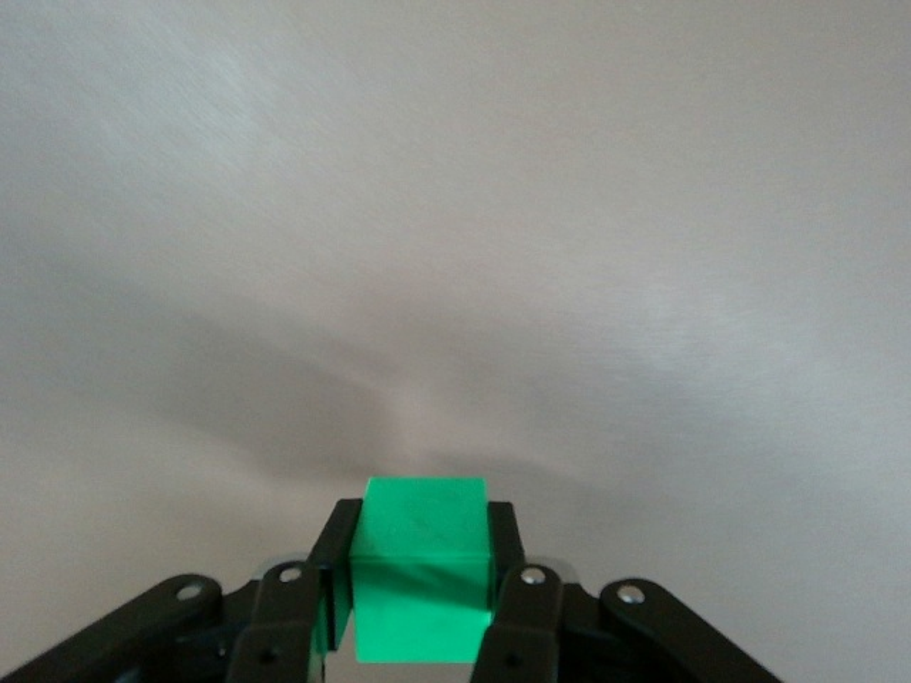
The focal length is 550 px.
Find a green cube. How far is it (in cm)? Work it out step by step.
Position in the image: (424, 569)
Edges: (349, 569), (494, 569)
Apparent size = 494 − 349 = 145 px
True size ≈ 3.4 cm
Depth = focal length × true size / apparent size = 550 × 3.4 / 145 = 12.9 cm
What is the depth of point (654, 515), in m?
0.224
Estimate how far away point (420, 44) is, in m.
0.181
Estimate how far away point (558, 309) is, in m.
0.203
